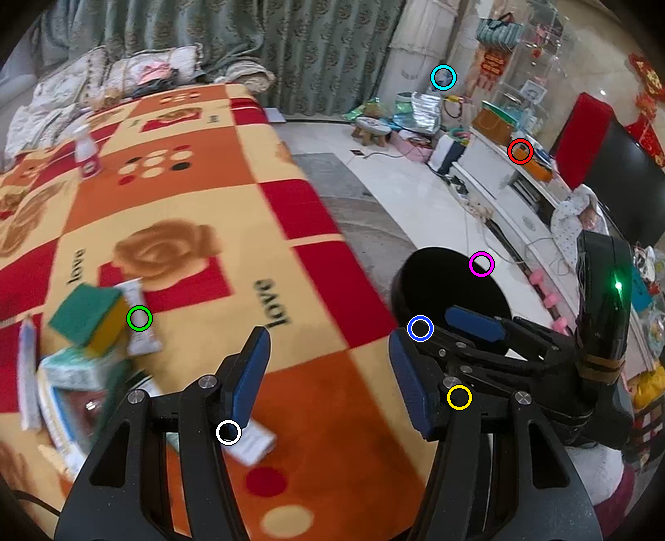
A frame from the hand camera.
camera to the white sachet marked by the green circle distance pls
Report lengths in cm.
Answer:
approximately 18.5 centimeters
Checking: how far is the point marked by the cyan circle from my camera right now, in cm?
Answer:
approximately 147.8 centimeters
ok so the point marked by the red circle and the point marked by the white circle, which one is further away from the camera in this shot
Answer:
the point marked by the red circle
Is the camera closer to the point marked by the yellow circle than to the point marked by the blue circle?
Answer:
yes
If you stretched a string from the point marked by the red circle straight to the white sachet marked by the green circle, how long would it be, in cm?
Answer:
approximately 174.2 centimeters
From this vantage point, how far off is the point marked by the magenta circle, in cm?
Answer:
approximately 116.9 centimeters
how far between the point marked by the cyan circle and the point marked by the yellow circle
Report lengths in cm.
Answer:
approximately 231.9 centimeters
